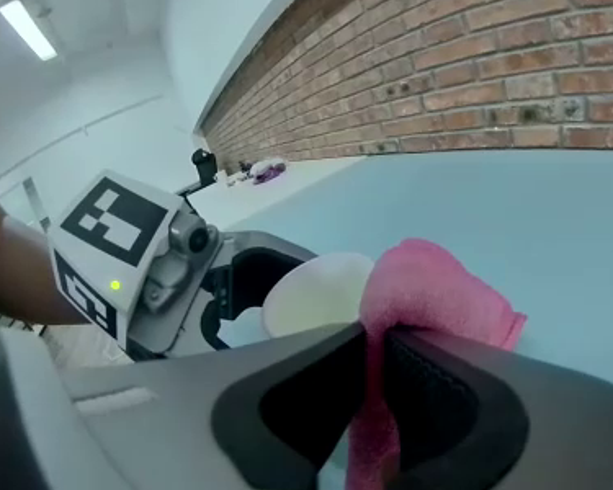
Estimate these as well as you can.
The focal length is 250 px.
(1) how about the cloth located at [434, 288], is it farther than 0.2 m from the camera
Solution: No
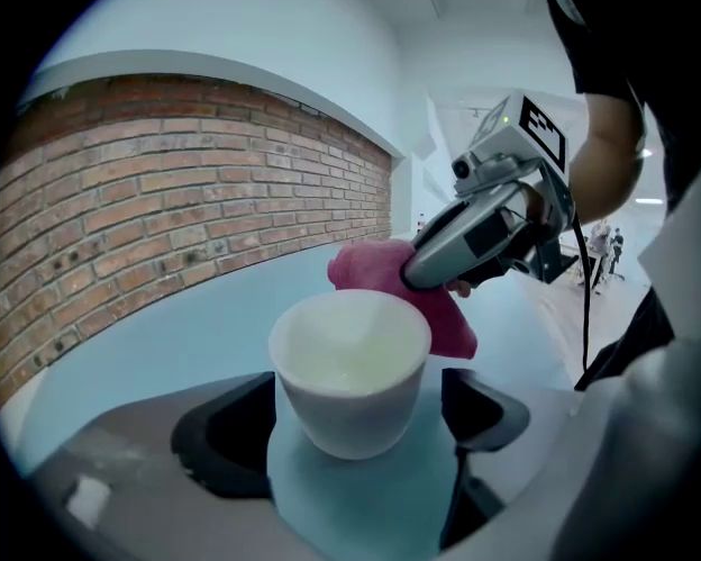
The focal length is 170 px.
(2) how about the spot at [199, 217], is it farther than 0.2 m from the camera
Solution: Yes
